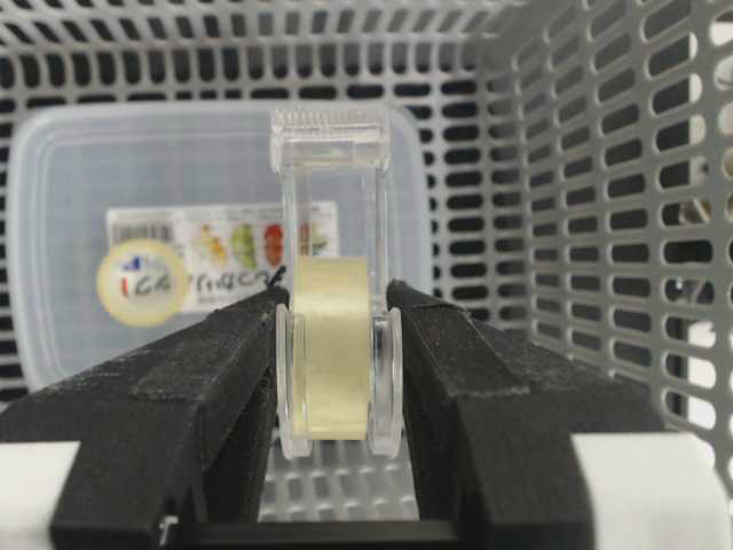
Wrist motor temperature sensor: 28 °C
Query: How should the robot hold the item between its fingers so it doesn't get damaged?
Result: Gently, without squeezing the clear plastic hard.
Query: In the actual world, the slotted basket wall at pixel column 594, row 172 is how far from the spot at column 520, row 21 (inches)?
Result: 4.3
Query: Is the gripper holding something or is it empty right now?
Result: It is closed around a clear tape dispenser.
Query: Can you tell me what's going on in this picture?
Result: A black gripper holds a clear dispenser with a roll of yellowish tape above a grey slotted basket that has a translucent plastic container in it.
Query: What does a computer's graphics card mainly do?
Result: It renders images for the display.
Query: What's the depth to the slotted basket wall at pixel column 594, row 172 (inches)?
Result: 14.7
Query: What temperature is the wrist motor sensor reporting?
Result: 28 °C
